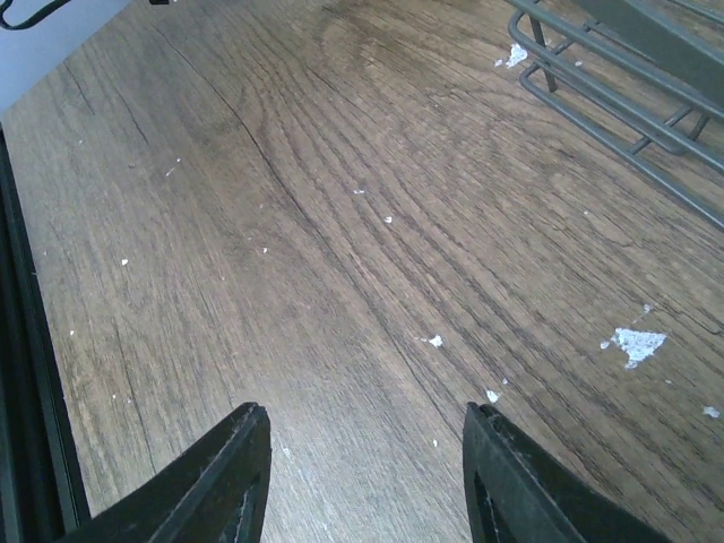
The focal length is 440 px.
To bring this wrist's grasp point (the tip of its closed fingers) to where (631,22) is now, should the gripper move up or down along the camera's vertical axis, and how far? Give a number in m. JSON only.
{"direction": "up", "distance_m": 0.092}

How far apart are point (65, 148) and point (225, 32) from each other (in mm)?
166

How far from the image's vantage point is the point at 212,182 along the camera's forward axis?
286 millimetres

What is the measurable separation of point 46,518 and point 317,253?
207 mm

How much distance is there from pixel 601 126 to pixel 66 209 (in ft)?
1.186

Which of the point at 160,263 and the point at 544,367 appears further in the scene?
the point at 160,263

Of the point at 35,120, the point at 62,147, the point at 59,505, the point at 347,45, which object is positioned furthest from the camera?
the point at 35,120

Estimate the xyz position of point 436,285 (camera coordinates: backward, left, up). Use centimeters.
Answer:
(-20.7, -3.6, -0.7)

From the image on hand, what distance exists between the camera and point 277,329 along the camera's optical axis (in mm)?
228

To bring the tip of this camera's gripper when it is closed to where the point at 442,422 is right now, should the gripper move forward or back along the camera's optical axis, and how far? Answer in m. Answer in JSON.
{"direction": "forward", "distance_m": 0.088}

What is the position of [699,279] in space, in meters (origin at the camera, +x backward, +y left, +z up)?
(-0.170, -0.132, -0.003)

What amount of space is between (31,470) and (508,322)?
27.9 cm

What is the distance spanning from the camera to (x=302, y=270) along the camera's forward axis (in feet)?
0.775

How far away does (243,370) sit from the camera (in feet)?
0.742

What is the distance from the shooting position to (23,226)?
34.9 cm

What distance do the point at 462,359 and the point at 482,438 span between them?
4.34 inches

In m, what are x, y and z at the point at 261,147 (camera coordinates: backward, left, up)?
(-0.282, 0.063, 0.079)

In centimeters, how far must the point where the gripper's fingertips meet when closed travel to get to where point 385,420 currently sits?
10.2

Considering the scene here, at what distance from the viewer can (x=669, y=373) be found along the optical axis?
162mm

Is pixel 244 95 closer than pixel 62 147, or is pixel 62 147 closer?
pixel 244 95

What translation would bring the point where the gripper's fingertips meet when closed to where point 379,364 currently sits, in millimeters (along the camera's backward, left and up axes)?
(-107, -7, -8)

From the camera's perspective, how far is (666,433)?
15.5 centimetres

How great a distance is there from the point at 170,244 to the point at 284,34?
17.3 cm

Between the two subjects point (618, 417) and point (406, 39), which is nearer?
point (618, 417)

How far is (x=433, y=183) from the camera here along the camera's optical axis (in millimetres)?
228

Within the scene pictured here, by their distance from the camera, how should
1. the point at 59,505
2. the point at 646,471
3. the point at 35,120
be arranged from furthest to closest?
the point at 35,120 → the point at 59,505 → the point at 646,471

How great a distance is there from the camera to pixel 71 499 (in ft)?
0.782
